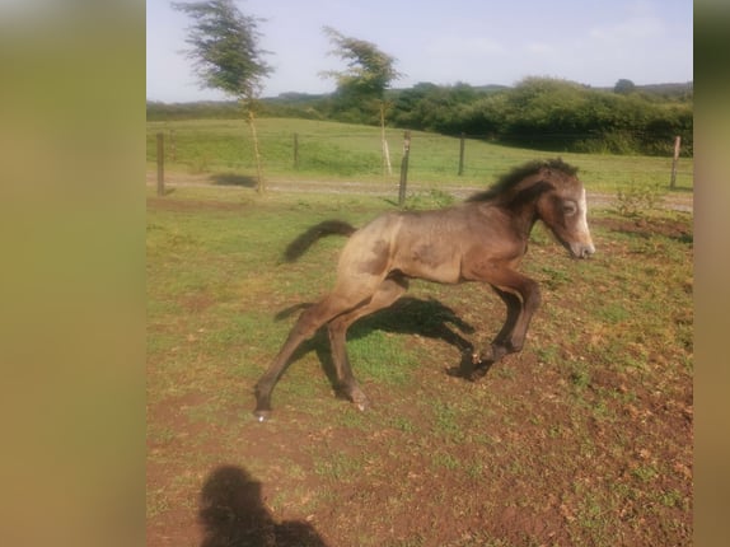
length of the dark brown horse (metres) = 1.5
